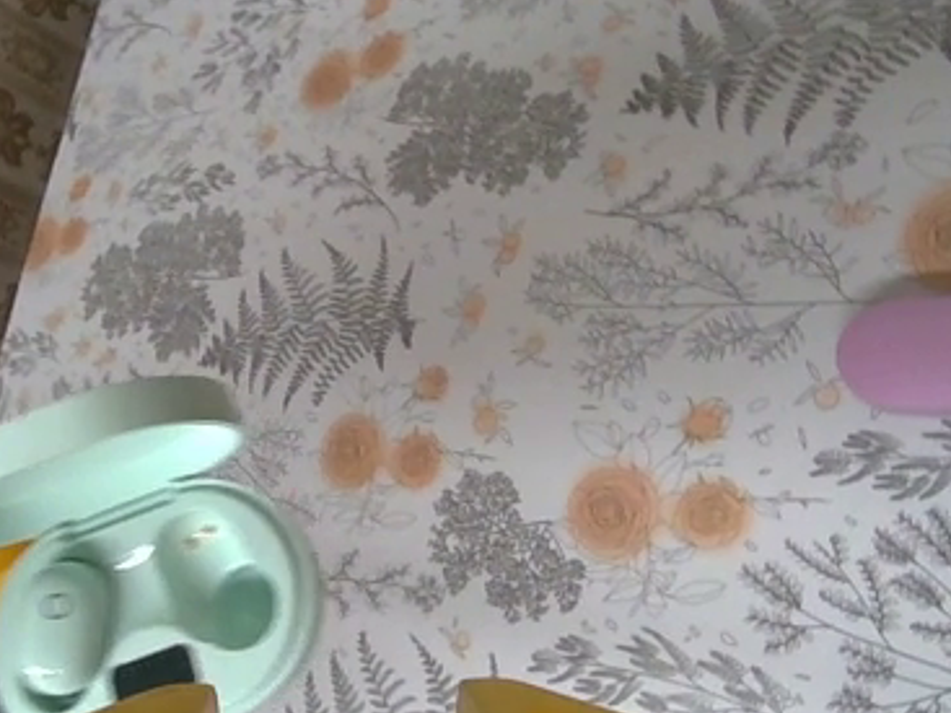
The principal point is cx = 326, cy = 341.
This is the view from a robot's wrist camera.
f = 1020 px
Give the pale whitish bean-sized plastic earbud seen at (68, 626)'s coordinates in the camera frame, in millimetres, with axes x right, y up, z backward. (-42, -46, -165)
